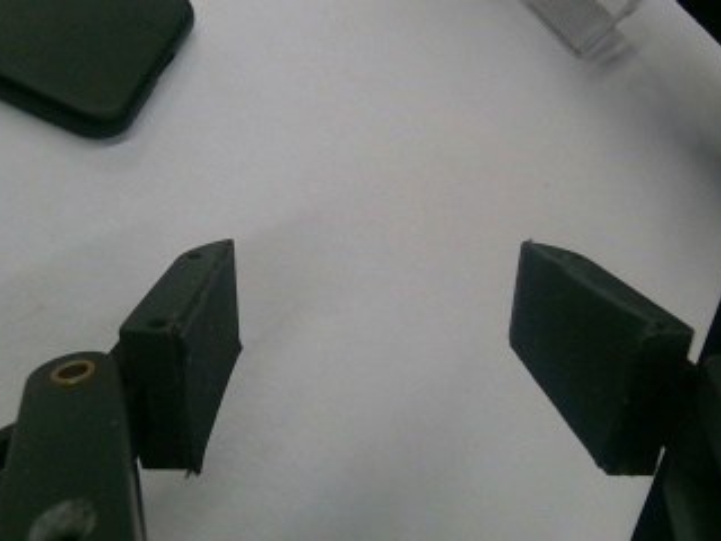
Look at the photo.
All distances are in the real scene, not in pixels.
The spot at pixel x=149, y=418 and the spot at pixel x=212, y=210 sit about 10.5 centimeters from each other.
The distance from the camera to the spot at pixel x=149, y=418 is 7.0 centimeters.
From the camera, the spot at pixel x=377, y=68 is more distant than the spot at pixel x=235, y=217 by 6.9 centimeters.
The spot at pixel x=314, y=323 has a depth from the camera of 16.4 centimeters.
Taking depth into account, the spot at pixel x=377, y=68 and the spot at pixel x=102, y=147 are 13.6 centimeters apart.
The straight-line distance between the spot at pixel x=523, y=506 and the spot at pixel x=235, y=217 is 14.2 centimeters.
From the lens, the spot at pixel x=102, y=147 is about 15.4 centimeters away.
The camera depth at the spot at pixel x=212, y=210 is 16.4 centimeters.
